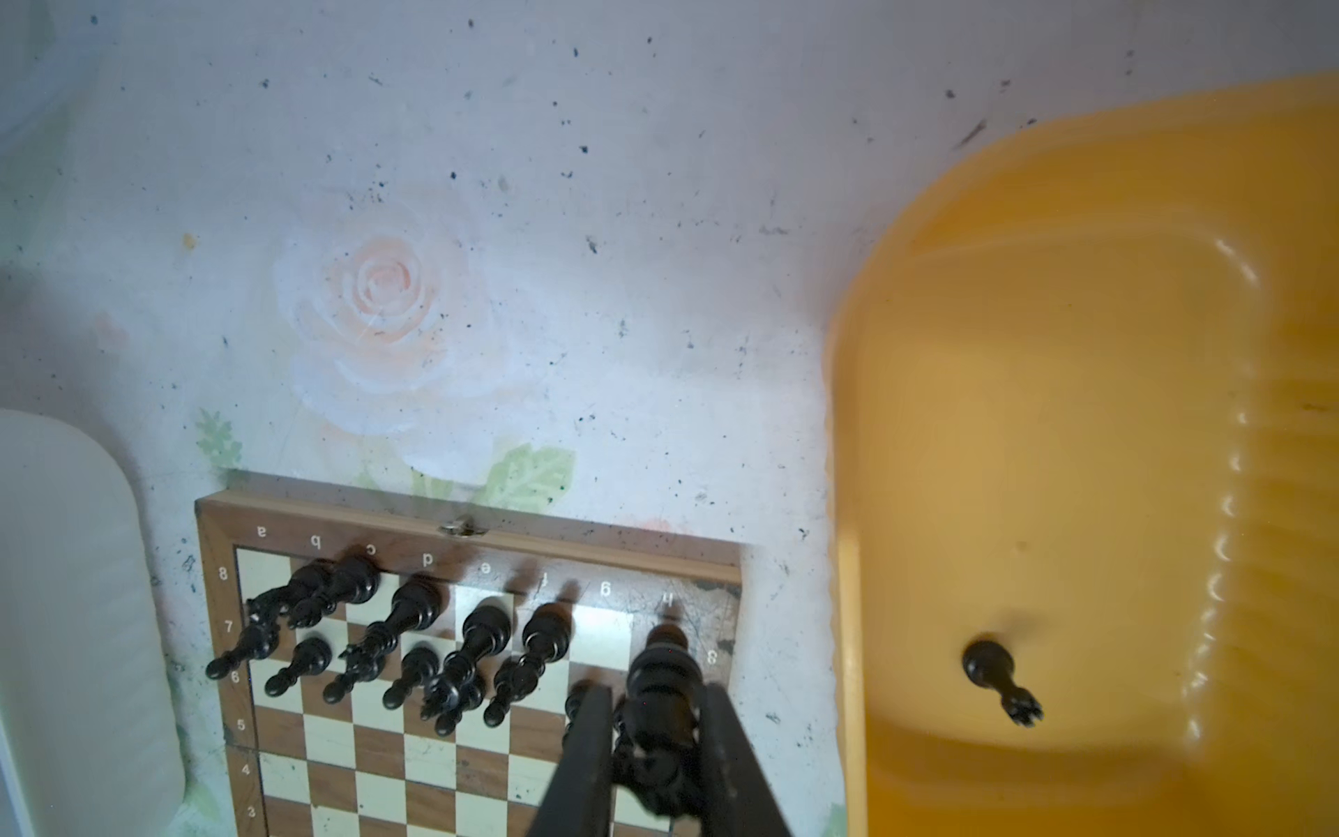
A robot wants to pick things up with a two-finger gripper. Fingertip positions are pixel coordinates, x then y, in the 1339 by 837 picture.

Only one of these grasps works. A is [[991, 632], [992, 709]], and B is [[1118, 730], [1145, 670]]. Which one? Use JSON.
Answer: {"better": "A", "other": "misses"}

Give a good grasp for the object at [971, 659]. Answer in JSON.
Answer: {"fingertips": [[985, 709], [996, 632]]}

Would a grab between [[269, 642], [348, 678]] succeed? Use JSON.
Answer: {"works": false, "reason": "blocked"}

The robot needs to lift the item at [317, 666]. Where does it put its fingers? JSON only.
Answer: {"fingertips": [[295, 693], [323, 626]]}

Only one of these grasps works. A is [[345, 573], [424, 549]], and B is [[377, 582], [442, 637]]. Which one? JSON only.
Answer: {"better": "B", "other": "misses"}

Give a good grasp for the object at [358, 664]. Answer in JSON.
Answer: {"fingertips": [[375, 589], [441, 631]]}

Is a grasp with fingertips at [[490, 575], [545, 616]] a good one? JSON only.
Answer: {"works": false, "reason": "misses"}

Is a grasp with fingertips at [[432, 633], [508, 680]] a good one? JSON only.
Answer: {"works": true}

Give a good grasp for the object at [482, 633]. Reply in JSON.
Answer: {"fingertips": [[451, 614], [500, 685]]}

